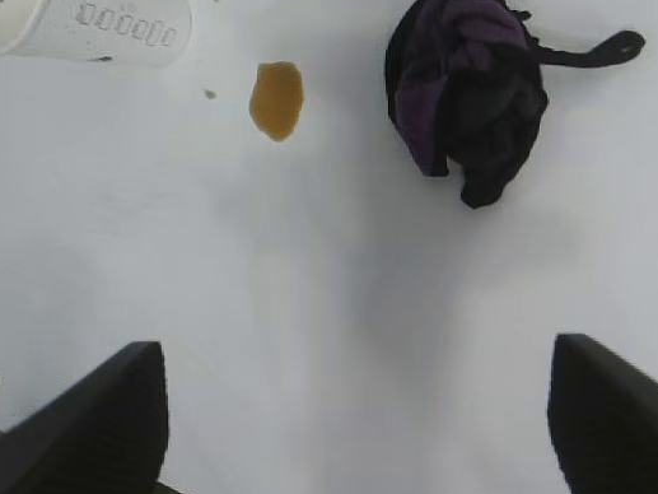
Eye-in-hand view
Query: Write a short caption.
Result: A gripper hovers over a white surface with a dark cloth and an amber spot.
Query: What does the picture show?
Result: A white surface with a crumpled black and purple cloth, an amber blotch and part of a white container, seen between two dark gripper fingers.
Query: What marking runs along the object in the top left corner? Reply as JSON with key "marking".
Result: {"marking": "a row of small elongated slots"}
Query: Please tell me whether the amber stain near column 275, row 101 or the black rag near column 469, row 87 is farther from the camera.
Result: the amber stain
